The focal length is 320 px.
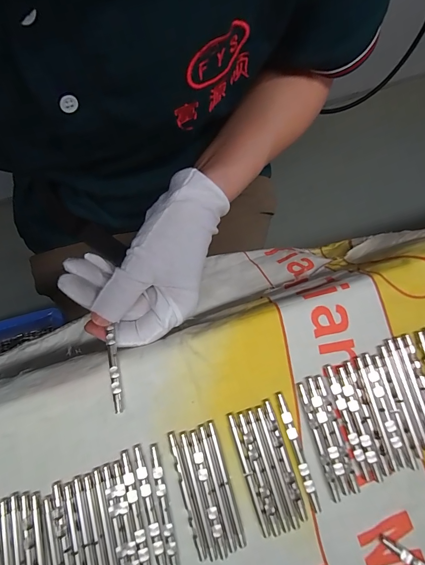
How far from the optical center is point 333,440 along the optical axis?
0.646ft

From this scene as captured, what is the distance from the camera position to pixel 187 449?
0.193 meters

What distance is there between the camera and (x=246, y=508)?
188 millimetres

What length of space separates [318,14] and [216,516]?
30.8 cm

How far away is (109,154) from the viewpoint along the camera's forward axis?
0.240 metres

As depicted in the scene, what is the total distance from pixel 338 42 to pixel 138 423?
0.292 meters

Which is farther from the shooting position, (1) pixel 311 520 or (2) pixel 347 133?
(2) pixel 347 133

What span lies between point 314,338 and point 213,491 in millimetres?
112

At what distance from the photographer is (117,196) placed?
1.030 feet

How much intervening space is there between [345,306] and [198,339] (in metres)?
0.102

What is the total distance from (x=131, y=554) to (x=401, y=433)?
174 millimetres

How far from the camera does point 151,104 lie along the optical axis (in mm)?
195

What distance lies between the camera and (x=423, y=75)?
1297 mm

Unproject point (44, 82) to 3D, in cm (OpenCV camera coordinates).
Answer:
(-8.8, -10.5, 16.3)

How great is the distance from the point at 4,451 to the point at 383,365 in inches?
9.47

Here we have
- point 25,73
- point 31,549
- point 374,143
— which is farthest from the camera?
point 374,143

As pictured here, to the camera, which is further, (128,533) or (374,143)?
(374,143)

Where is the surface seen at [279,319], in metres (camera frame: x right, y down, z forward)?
(0.045, 0.025, 0.213)

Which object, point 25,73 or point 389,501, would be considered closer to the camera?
point 25,73

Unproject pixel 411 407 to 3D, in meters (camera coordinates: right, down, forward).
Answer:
(0.125, 0.079, 0.202)

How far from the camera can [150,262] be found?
19.7 centimetres

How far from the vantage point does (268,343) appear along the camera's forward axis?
0.690 feet

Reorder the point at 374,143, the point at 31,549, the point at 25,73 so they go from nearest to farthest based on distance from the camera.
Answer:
the point at 25,73 < the point at 31,549 < the point at 374,143
